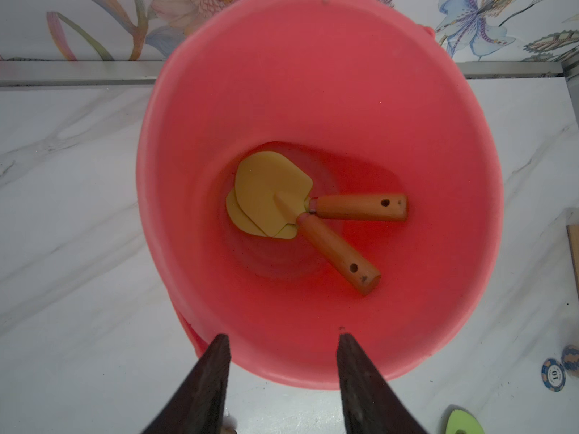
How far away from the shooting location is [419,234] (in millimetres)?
176

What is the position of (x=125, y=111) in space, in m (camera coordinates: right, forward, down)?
(-0.191, 0.277, -0.114)

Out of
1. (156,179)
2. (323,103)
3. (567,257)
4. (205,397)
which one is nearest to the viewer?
(205,397)

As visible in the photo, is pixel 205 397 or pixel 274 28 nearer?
pixel 205 397

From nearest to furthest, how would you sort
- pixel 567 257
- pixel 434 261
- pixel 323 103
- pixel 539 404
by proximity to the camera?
pixel 434 261, pixel 323 103, pixel 539 404, pixel 567 257

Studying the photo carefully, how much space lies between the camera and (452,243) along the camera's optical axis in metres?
0.156

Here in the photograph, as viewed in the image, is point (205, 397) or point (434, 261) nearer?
point (205, 397)

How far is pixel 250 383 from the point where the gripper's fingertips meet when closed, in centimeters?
22.1

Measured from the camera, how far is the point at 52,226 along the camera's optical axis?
0.249 m

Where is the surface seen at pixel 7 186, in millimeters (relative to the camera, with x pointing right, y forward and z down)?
(-291, 244, -30)

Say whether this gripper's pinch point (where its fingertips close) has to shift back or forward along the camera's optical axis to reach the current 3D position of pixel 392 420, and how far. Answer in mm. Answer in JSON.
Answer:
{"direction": "back", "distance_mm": 36}

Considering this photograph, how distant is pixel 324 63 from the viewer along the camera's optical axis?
0.162 m

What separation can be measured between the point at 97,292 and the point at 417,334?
29.4 centimetres

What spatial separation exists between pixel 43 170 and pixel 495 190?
399mm

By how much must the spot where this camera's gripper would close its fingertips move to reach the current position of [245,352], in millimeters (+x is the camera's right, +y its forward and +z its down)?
(-18, 16, 9)

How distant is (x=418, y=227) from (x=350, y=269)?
5.7cm

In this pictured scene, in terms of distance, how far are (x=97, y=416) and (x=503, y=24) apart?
0.708 meters

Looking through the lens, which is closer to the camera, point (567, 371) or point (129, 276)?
point (129, 276)

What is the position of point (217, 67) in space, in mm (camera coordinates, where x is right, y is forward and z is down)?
(-40, 131, -77)

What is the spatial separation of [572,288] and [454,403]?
0.865 feet

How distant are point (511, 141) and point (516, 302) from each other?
232mm

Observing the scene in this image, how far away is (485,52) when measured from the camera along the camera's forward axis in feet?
1.377

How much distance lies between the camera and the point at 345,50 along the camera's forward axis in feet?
0.504

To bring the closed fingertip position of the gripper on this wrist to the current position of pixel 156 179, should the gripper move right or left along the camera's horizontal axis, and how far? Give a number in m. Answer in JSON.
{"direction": "left", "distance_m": 0.058}

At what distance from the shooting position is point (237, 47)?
0.434 ft

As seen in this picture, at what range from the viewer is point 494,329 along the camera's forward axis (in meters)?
0.350

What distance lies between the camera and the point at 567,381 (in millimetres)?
368
